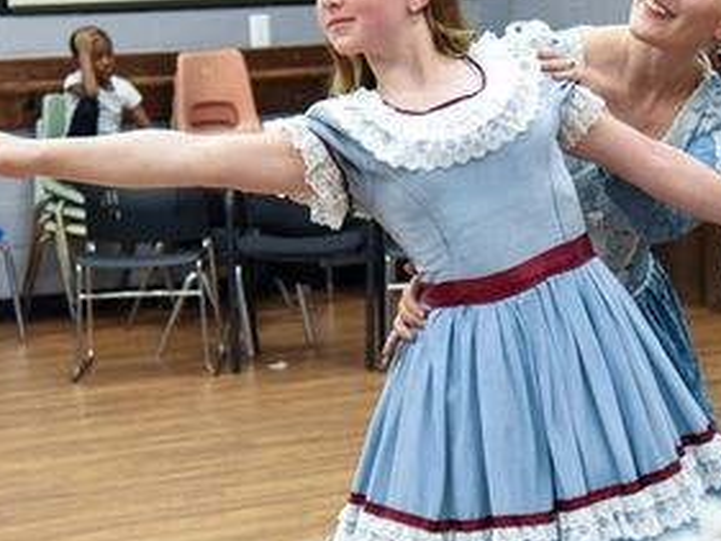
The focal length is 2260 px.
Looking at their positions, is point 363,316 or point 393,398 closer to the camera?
point 393,398

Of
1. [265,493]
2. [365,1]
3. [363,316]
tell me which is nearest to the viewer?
[365,1]

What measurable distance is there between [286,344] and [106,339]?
2.75 ft

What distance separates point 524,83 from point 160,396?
513cm

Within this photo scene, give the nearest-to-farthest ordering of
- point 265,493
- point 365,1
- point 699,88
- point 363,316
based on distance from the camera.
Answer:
1. point 365,1
2. point 699,88
3. point 265,493
4. point 363,316

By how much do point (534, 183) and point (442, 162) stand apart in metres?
0.13

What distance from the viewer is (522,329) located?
2.84 m

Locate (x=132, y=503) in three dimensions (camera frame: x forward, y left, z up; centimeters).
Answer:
(610, 62, -63)

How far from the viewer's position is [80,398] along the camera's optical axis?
26.0 feet

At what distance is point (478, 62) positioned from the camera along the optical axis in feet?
9.70

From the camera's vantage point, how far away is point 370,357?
27.3 ft

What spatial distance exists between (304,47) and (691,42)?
7.40m

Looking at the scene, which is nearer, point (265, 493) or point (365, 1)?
point (365, 1)

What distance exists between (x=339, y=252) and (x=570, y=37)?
508cm

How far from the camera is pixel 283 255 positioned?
27.7 feet

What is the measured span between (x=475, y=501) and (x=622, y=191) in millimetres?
722

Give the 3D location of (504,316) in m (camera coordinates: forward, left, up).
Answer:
(2.85, -0.18, -0.06)

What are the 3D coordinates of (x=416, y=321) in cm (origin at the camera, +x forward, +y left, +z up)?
(296, -7, -7)

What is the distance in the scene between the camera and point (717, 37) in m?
3.32

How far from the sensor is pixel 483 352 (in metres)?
2.82

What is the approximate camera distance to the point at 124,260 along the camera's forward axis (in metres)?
8.45

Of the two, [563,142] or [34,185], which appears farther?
[34,185]

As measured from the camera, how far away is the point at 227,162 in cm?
283
